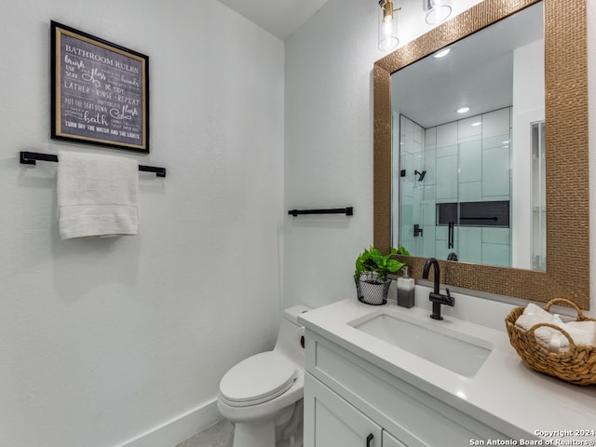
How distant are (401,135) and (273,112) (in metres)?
0.98

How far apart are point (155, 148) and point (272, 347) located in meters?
1.50

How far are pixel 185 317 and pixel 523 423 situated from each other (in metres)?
1.44

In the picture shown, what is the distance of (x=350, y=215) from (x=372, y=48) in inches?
33.8

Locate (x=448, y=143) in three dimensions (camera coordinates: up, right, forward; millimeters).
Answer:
(329, 622, 1058)

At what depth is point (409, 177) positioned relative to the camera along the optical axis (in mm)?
1203

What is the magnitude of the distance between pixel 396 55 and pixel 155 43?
1.23 meters

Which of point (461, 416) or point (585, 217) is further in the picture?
point (585, 217)

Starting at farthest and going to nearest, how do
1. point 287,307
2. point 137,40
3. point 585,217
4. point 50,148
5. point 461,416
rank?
point 287,307 → point 137,40 → point 50,148 → point 585,217 → point 461,416

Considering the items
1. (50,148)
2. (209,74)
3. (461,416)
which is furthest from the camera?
(209,74)

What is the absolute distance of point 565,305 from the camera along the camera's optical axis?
77cm

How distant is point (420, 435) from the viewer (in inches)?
25.1

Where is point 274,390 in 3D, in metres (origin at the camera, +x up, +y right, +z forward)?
(-0.78, -0.11, 1.19)

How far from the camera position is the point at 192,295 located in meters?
1.47

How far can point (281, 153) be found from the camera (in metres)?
1.88

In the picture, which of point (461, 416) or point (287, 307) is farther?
point (287, 307)

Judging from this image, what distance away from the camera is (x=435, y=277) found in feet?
3.27

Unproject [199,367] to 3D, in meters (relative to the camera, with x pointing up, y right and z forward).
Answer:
(-0.84, -0.58, 1.50)

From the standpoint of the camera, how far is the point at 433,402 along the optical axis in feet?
2.00

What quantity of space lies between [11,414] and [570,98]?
2268 mm

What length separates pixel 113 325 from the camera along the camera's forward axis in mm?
1222

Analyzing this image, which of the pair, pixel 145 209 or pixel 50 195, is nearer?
pixel 50 195

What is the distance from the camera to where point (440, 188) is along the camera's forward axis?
3.57 feet
